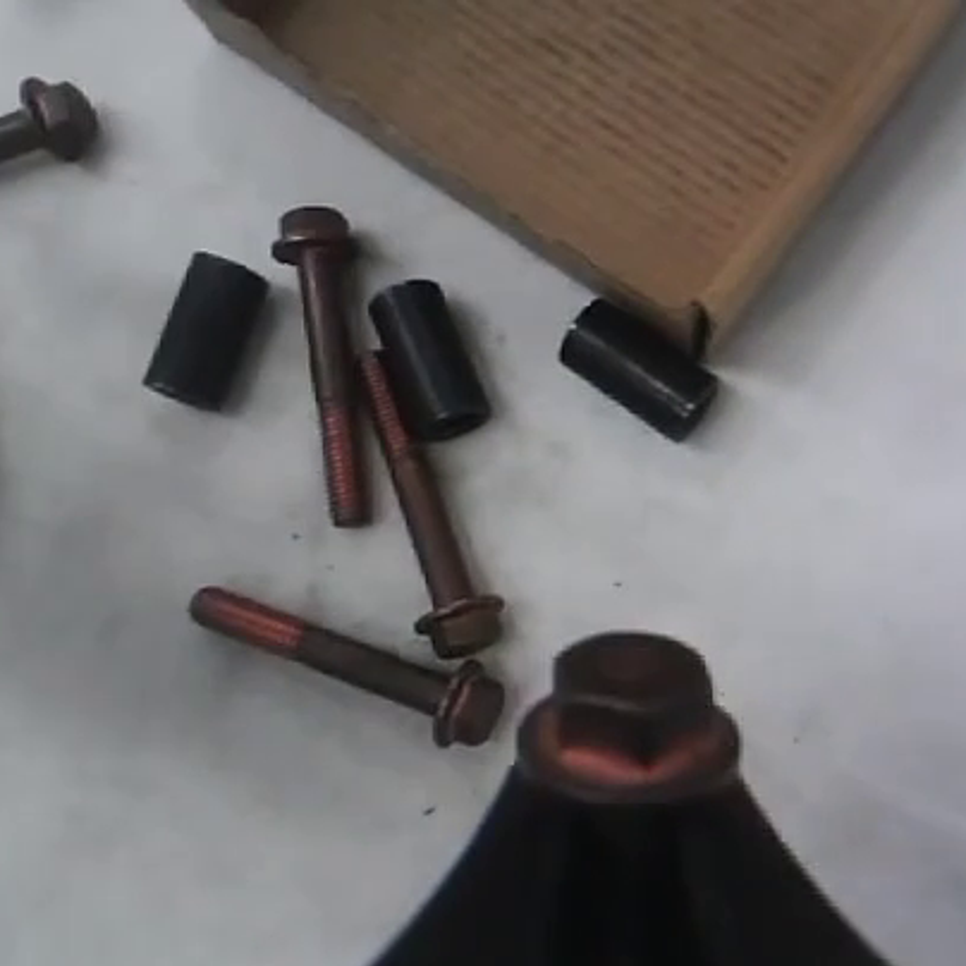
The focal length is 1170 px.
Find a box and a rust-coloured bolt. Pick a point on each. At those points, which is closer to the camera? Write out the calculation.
Box: pixel (658, 142), depth: about 28.2 cm
Rust-coloured bolt: pixel (462, 699), depth: about 25.4 cm
Compare the depths: 25.4 < 28.2
Answer: rust-coloured bolt
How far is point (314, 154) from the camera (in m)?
0.288
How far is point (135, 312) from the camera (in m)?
0.285
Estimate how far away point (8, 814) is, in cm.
27.1
